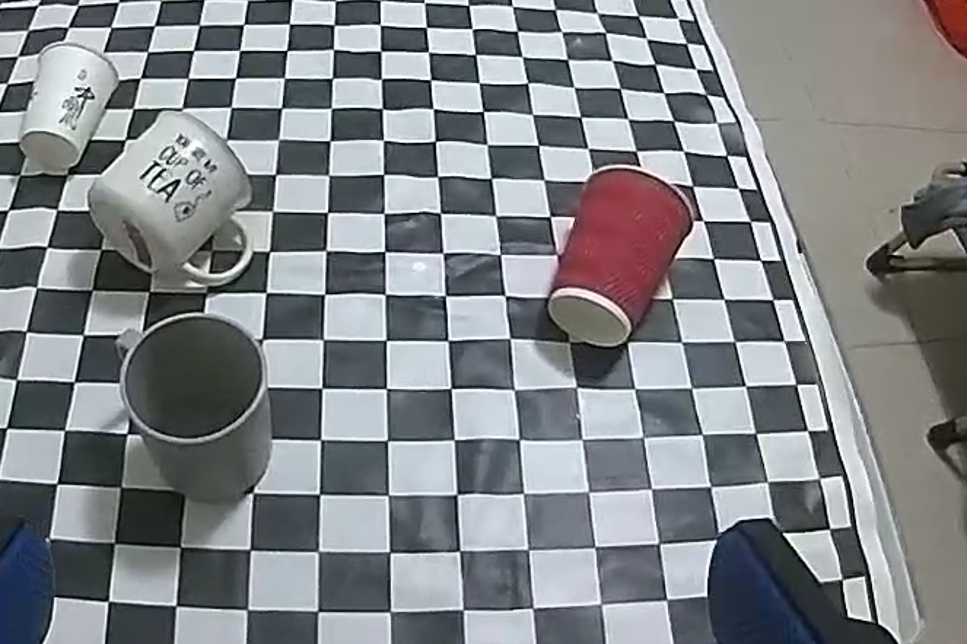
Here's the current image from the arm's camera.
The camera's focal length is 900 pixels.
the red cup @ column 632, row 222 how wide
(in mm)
74

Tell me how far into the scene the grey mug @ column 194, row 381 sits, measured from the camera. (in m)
0.549

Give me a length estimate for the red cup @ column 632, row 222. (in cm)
13.4

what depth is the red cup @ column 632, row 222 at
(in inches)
24.6

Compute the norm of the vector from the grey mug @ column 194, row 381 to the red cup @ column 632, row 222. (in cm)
32.1

